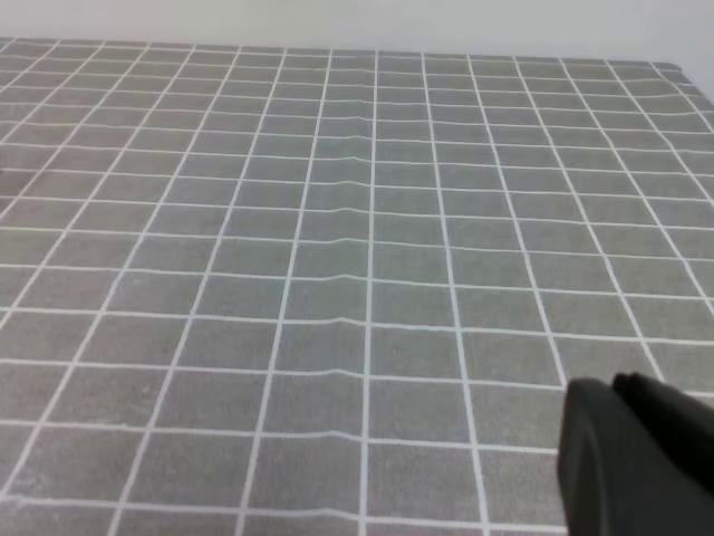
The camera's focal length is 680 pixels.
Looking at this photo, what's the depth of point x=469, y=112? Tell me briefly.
Around 0.653m.
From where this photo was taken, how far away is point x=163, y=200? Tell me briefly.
It's about 0.494m away.
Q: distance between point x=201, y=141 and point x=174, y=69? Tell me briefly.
I'd say 0.189m.
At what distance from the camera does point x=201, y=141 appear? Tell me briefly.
Around 0.579m.
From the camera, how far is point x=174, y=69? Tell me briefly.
Maybe 0.724m.
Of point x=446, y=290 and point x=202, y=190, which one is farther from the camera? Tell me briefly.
Point x=202, y=190 is farther.
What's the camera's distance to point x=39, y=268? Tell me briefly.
The camera is 0.419m from point x=39, y=268.
